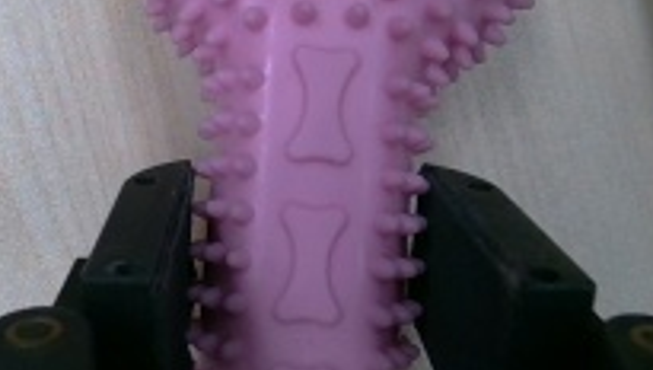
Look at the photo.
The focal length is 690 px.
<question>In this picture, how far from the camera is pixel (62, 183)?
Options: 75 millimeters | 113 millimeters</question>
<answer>113 millimeters</answer>
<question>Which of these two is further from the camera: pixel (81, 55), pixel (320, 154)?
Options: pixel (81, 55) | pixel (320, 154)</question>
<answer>pixel (81, 55)</answer>
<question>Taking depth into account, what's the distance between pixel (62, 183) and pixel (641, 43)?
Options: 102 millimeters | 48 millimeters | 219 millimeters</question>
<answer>102 millimeters</answer>
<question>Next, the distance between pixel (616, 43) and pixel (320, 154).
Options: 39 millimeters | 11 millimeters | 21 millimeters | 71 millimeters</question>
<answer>71 millimeters</answer>
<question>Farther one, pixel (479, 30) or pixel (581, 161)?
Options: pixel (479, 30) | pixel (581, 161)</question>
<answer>pixel (581, 161)</answer>
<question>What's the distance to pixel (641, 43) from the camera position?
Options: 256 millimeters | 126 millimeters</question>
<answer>126 millimeters</answer>
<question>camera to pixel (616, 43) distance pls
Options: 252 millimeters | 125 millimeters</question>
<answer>125 millimeters</answer>
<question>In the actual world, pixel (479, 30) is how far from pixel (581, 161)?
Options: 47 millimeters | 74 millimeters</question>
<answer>47 millimeters</answer>
